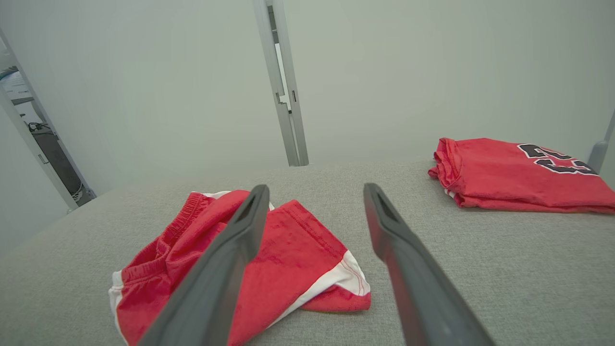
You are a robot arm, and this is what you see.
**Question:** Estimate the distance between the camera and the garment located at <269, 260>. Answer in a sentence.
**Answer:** Its depth is about 9.8in.

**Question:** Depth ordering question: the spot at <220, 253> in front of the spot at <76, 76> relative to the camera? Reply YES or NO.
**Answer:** YES

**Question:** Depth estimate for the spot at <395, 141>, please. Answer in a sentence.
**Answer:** The spot at <395, 141> sits about 31.0in away.

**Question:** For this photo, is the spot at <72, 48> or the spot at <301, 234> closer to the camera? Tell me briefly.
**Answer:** the spot at <301, 234>

